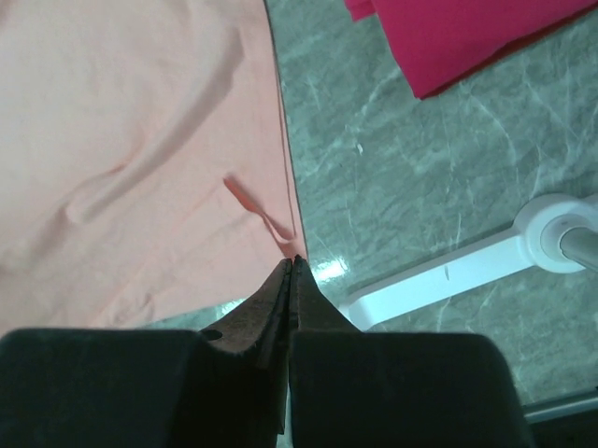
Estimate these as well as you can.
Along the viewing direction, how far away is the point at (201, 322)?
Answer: approx. 38.3 centimeters
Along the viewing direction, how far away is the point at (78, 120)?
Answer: approx. 35.4 centimeters
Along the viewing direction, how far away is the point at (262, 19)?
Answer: approx. 29.8 centimeters
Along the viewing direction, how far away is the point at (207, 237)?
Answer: approx. 35.5 centimeters
